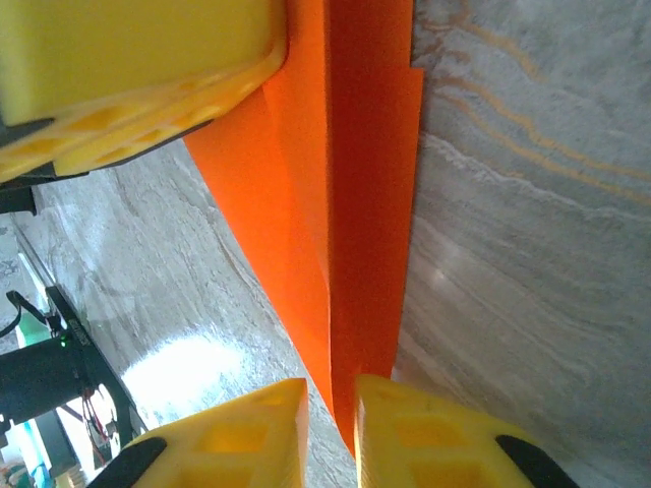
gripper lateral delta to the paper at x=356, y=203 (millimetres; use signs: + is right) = +5
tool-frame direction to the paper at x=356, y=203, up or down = up
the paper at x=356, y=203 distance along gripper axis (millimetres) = 7
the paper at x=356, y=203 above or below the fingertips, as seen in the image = above
